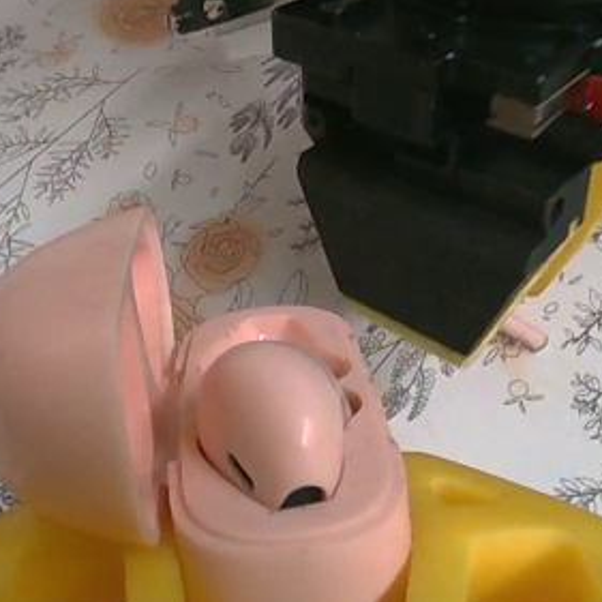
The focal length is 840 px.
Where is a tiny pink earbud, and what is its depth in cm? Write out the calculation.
Location: (271, 405)
Opposite edges: (261, 502), (282, 343)
Size in the image = sqrt((282 - 261)**2 + (502 - 343)**2) = 160 px
True size ~ 1.3 cm
Distance = focal length * true size / size in the image = 840 * 1.3 / 160 = 6.8 cm
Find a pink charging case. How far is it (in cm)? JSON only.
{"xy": [82, 395], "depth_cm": 6.2}
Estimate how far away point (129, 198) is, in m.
0.30
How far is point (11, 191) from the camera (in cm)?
31.1
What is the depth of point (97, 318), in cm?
6.5
